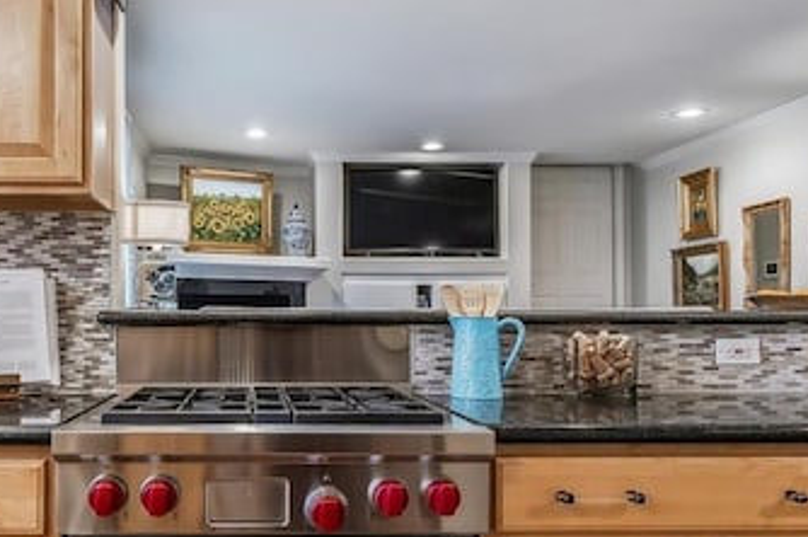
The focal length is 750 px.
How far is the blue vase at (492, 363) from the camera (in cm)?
174.3
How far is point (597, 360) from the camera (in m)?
1.833
